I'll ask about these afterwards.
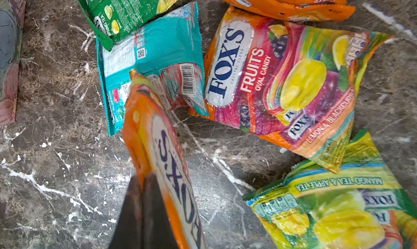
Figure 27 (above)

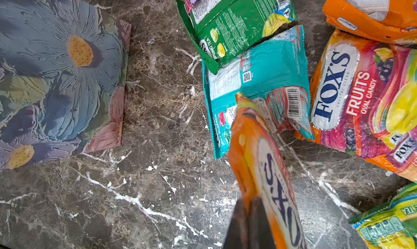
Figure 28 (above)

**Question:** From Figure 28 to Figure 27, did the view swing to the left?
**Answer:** no

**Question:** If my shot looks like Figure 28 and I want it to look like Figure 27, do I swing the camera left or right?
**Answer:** right

